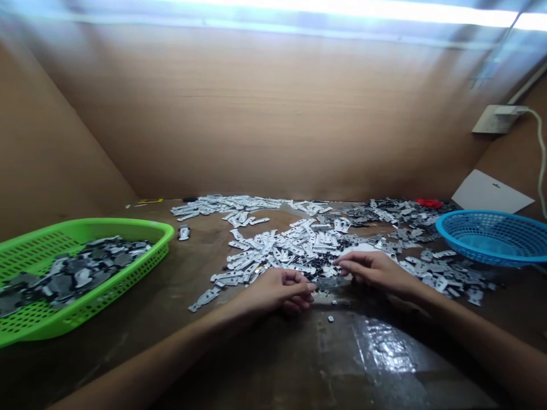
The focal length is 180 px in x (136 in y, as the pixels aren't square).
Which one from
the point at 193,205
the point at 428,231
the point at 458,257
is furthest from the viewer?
the point at 193,205

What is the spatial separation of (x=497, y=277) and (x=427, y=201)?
0.357 metres

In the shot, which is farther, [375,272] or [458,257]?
[458,257]

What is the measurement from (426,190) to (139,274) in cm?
88.4

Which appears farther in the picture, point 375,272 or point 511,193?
point 511,193

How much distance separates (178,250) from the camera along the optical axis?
1.637 feet

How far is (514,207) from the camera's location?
0.366m

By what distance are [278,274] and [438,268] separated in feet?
1.156

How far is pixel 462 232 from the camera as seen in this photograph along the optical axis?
1.361 feet

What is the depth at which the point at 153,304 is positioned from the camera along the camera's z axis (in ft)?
1.220

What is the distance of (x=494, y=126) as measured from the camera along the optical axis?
37.9 cm

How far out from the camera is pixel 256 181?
26.08 inches

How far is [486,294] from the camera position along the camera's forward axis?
10.53 inches

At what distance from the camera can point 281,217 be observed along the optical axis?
593 mm

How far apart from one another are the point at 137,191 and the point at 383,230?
0.849 metres

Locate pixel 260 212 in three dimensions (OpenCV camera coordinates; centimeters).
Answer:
(-4.0, 3.4, 63.4)

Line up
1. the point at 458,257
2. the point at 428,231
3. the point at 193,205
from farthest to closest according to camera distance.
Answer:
the point at 193,205 > the point at 428,231 > the point at 458,257

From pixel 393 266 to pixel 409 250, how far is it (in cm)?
20.3

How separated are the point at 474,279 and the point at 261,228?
0.519 metres

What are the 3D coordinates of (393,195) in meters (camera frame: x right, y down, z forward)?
(0.464, -0.051, 0.613)

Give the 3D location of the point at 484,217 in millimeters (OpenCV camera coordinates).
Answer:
(594, 48, 389)

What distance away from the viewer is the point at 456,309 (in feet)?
0.642
